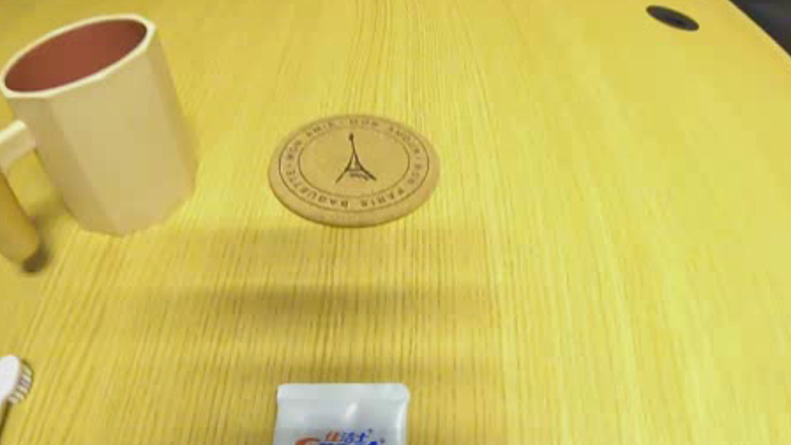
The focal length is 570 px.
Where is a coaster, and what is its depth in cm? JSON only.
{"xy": [354, 168], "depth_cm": 30.8}
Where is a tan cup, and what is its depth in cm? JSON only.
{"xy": [85, 85], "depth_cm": 21.5}
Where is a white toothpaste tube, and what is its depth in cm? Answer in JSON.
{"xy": [338, 438], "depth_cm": 18.9}
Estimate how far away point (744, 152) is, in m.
0.308
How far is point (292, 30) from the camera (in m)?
0.427
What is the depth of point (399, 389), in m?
0.203
